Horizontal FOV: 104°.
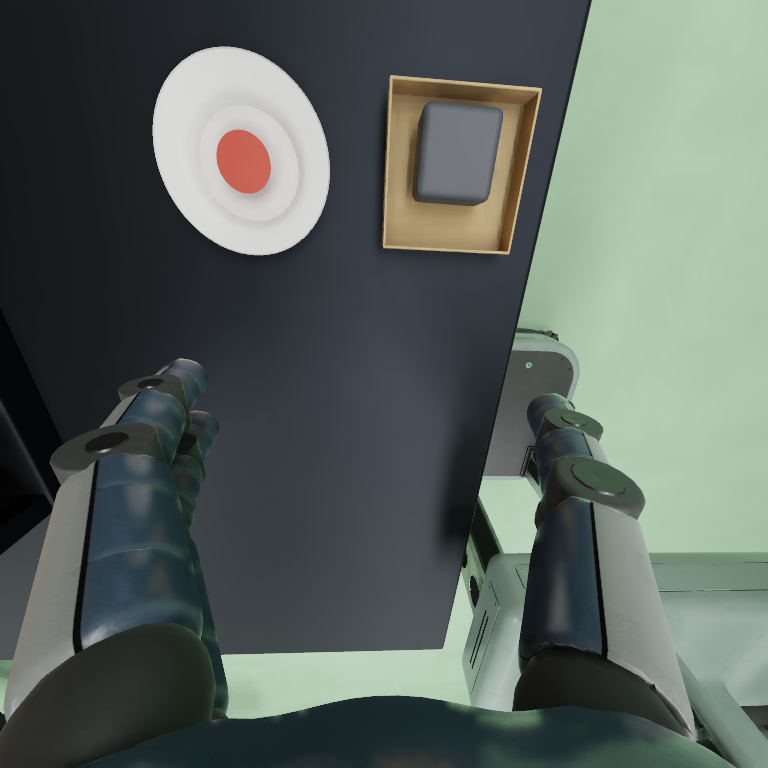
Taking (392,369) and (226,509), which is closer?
(392,369)

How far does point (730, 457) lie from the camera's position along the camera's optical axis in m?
1.51

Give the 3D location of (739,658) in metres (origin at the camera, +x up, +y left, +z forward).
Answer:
(-0.364, -0.471, 0.398)

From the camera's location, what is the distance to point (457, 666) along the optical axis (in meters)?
2.23

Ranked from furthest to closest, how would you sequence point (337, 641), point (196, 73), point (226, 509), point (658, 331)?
point (658, 331)
point (337, 641)
point (226, 509)
point (196, 73)

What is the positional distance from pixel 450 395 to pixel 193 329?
1.242 feet

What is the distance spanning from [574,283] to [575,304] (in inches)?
3.20

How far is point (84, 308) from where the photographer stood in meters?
0.39

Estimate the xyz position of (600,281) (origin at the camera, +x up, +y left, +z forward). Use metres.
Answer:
(0.386, -0.814, 1.131)

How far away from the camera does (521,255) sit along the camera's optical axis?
38.8cm

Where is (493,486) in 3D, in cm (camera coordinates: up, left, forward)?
(-51.9, -55.5, 152.4)

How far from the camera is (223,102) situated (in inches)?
12.13

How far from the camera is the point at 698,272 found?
1133 millimetres

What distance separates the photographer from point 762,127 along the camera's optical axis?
95.6 centimetres

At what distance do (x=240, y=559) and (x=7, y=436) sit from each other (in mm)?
405

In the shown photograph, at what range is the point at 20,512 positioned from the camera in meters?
0.42

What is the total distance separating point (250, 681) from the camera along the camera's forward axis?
2190 mm

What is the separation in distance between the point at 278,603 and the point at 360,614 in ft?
0.61

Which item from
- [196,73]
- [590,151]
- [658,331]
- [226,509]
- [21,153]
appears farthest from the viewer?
[658,331]

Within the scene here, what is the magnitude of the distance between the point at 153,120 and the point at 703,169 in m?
1.53

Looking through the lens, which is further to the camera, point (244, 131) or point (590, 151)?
point (590, 151)

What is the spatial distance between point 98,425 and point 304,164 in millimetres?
484

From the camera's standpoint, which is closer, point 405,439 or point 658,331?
point 405,439
